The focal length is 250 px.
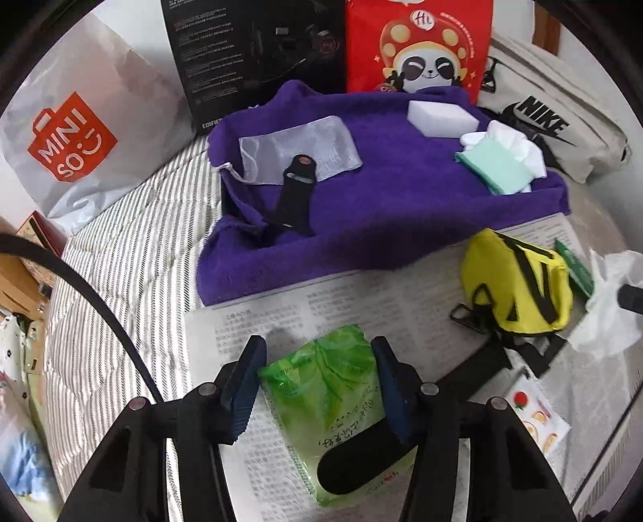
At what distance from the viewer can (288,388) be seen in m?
0.092

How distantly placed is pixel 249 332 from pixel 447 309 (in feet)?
0.390

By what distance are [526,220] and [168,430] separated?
286mm

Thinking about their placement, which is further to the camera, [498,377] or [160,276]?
[160,276]

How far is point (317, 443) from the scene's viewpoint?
8.3 cm

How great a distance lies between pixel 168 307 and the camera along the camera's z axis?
0.492 ft

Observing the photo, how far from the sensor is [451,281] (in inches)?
5.73

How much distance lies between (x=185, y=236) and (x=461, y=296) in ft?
0.692

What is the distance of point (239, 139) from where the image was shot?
0.208 metres

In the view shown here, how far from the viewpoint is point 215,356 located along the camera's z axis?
0.415ft

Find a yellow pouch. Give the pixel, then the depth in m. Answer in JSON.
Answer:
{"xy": [518, 281], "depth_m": 0.125}

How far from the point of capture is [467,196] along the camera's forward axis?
0.181m

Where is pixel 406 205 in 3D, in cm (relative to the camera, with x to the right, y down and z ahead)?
(6.8, -5.6, 17.5)

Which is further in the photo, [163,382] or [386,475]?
[163,382]

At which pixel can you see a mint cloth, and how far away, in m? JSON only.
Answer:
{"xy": [498, 164], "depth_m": 0.177}

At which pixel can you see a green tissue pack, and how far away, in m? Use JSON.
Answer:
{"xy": [333, 401], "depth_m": 0.091}

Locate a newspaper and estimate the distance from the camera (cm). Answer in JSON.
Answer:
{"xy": [402, 297], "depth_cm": 14.2}

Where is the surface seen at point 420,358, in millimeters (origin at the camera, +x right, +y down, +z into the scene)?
(57, 44, 124)

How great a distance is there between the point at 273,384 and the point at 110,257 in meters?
0.213

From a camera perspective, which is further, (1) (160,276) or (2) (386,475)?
(1) (160,276)

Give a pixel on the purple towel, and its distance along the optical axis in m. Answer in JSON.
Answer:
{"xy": [382, 224], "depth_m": 0.126}

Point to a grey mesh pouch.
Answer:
[297, 148]

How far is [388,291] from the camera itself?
5.67 inches
